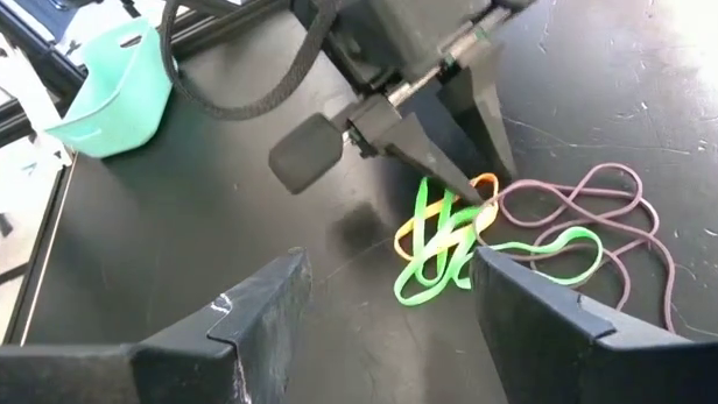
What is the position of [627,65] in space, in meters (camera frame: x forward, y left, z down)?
(0.252, -0.180, -0.091)

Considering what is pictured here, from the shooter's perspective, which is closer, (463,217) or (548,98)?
(463,217)

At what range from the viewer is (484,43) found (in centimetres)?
20.2

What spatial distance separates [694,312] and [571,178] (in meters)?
0.09

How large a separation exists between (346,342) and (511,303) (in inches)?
5.77

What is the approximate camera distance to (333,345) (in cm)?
21.4

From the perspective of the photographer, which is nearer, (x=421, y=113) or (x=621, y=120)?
(x=621, y=120)

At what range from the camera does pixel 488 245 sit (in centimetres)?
21.6

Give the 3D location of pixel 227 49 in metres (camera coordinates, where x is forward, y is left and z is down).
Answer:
(0.450, 0.154, -0.180)

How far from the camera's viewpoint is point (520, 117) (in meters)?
0.26

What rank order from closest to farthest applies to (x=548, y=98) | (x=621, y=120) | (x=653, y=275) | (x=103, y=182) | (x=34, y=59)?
(x=653, y=275), (x=621, y=120), (x=548, y=98), (x=103, y=182), (x=34, y=59)

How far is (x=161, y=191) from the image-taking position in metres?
0.34

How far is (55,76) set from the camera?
0.45 metres

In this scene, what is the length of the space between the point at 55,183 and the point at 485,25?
1.482 ft

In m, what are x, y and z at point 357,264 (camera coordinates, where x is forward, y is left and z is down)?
(0.237, 0.001, 0.039)

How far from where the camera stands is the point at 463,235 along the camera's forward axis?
0.711ft

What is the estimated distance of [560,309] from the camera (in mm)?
69

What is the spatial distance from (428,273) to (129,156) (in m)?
0.34

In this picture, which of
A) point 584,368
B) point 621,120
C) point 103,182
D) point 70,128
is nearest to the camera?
point 584,368

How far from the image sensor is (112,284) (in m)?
0.30

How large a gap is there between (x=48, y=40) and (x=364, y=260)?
1.529 feet

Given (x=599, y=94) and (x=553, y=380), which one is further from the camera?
(x=599, y=94)

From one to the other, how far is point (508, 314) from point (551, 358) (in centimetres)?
1.5
